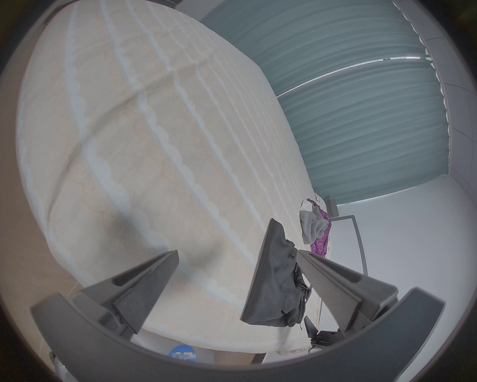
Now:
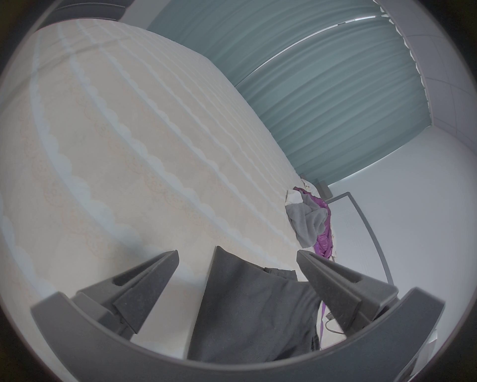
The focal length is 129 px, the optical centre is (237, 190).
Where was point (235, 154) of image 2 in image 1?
[279, 170]
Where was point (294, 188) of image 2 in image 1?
[308, 199]
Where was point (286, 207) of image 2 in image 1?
[300, 211]
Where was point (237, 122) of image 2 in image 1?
[280, 142]
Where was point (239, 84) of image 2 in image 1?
[278, 96]
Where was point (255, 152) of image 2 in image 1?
[287, 167]
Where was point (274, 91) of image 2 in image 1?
[309, 109]
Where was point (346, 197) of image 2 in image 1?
[350, 219]
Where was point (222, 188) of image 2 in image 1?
[274, 191]
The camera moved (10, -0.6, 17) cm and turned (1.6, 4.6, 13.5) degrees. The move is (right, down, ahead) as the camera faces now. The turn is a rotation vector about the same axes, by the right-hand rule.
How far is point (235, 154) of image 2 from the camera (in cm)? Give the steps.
Match in image 1: (279, 170)
Lens distortion: small
Without the rotation = (279, 170) rotated by (-1.6, -4.6, -13.5) degrees = (263, 166)
Shift in x = 263 − 235 = 28 px
Pixels from centre = 263 − 237 = 26 px
Depth = (focal length × move right − pixels from centre × move ahead) ÷ shift = (129 × 10 − 26 × 17) ÷ 28 = (1290 − 442) ÷ 28 = 848 ÷ 28 = 30.3 cm
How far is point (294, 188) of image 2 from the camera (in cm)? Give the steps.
Match in image 1: (308, 199)
Lens distortion: too large to triangulate
Estimated depth ≈ 64.7 cm
